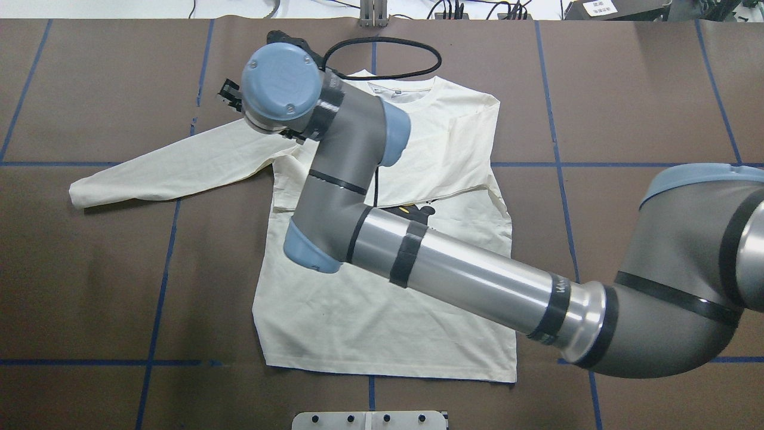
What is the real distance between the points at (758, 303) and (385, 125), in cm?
39.4
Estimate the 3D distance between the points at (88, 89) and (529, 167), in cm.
101.4
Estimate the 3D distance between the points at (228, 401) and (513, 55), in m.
0.965
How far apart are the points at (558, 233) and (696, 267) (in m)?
0.458
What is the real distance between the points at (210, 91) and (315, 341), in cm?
61.5
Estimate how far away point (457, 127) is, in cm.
90.2
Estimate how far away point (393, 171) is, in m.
0.890
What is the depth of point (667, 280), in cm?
41.1
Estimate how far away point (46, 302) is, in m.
0.785
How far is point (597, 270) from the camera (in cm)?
82.2
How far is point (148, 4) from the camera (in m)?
1.194
